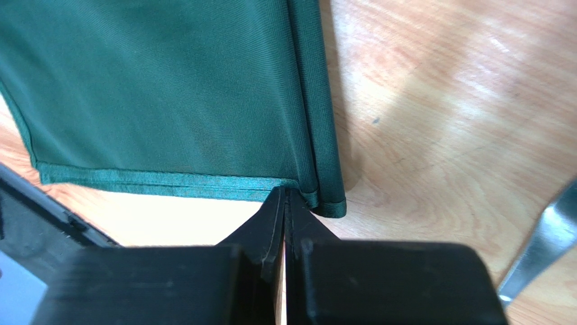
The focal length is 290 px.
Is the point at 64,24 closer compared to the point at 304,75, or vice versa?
the point at 304,75

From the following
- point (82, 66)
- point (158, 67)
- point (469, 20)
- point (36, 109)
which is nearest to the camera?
point (469, 20)

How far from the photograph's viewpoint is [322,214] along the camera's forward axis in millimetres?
144

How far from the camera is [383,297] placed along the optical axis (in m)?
0.030

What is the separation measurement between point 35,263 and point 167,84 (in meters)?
0.326

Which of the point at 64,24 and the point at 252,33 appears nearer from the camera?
the point at 252,33

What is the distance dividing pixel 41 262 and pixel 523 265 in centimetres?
43.1

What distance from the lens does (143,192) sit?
0.199 meters

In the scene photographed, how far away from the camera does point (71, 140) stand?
209 mm

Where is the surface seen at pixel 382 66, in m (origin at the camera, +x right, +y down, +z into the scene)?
(0.038, -0.037, 0.111)

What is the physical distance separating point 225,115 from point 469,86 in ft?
0.346

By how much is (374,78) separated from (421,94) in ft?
0.060

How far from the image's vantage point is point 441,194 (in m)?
0.123

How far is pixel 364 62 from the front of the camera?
113 millimetres

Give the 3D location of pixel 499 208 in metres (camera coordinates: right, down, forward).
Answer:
(0.087, 0.019, 0.116)

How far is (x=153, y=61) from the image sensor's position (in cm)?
15.0

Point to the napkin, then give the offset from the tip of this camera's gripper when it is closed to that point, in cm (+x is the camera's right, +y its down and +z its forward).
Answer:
[169,88], offset (-6.1, -5.6, 0.5)

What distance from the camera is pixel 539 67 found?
93 millimetres
